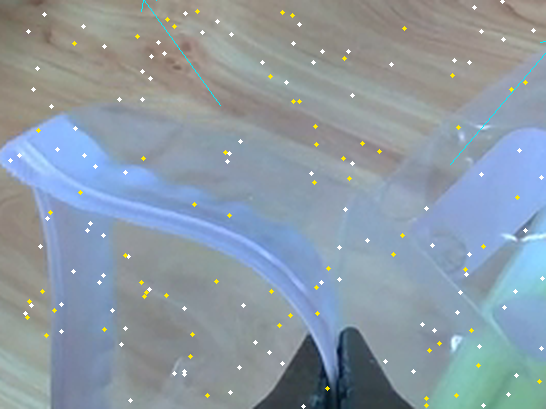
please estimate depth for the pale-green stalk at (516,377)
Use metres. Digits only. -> 0.289
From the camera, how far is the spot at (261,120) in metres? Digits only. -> 0.395
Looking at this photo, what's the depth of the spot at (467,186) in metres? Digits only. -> 0.350
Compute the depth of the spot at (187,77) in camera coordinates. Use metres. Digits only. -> 0.408
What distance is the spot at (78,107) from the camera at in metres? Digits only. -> 0.424
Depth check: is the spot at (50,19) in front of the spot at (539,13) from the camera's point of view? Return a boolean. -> false
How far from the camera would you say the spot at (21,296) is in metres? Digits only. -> 0.426
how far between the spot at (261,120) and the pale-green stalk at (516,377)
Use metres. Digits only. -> 0.178
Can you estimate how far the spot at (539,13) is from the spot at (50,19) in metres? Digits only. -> 0.249
